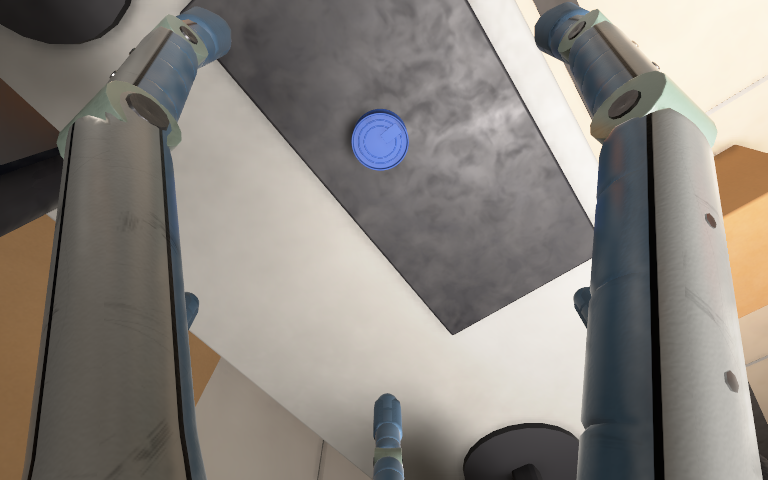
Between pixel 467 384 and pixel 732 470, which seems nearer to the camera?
pixel 732 470

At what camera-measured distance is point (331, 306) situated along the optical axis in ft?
2.174

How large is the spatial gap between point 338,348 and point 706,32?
54.34 inches

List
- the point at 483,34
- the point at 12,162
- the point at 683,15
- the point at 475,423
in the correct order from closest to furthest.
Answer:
the point at 12,162 → the point at 483,34 → the point at 475,423 → the point at 683,15

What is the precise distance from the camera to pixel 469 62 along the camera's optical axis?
0.481m

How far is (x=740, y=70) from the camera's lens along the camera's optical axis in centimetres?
120.1

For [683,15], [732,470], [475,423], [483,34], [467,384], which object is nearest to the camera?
[732,470]

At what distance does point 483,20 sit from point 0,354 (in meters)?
1.122

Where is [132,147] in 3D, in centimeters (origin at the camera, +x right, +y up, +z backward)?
(-3.8, 1.4, -6.0)

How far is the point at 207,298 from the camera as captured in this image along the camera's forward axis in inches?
25.77

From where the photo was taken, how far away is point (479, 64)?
48.2 cm

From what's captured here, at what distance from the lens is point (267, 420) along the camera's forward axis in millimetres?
1501

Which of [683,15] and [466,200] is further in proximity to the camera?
[683,15]

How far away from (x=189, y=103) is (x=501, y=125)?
0.410 metres

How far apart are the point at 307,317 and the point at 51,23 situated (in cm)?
51.1

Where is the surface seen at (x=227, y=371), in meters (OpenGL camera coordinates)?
(-0.586, -0.492, -1.472)

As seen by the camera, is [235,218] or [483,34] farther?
[235,218]

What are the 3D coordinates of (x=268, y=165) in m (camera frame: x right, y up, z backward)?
(-0.163, 0.105, -0.554)

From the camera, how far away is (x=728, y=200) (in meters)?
1.148

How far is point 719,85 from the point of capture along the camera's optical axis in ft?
4.003

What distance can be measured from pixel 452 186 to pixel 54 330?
1.750ft

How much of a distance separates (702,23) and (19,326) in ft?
6.410

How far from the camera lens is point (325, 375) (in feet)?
2.405
